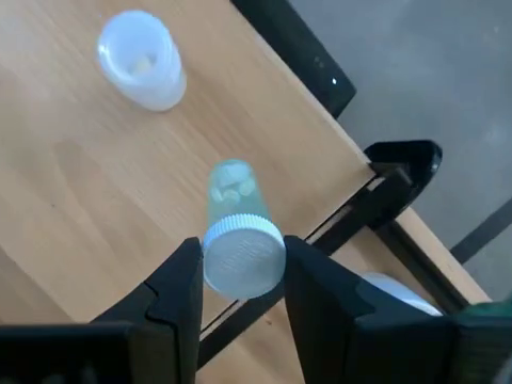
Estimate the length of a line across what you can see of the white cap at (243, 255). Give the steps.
Real size ≈ 2.6 cm
Edges: (243, 214), (243, 299)
Apparent size = 299 - 214 = 85 px
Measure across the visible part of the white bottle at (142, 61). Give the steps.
Real size ≈ 3.1 cm
Edges: (109, 79), (174, 45)
Apparent size = √((174 - 109)² + (79 - 45)²) = 73 px
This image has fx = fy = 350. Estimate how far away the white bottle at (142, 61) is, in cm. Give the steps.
Distance = focal length · real size / apparent size = 350 · 3.1 / 73 = 14.9 cm
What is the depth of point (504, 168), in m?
1.178
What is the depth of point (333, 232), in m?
0.174
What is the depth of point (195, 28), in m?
0.201
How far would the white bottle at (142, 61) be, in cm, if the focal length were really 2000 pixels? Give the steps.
Distance = focal length · real size / apparent size = 2000 · 3.1 / 73 = 84.9 cm
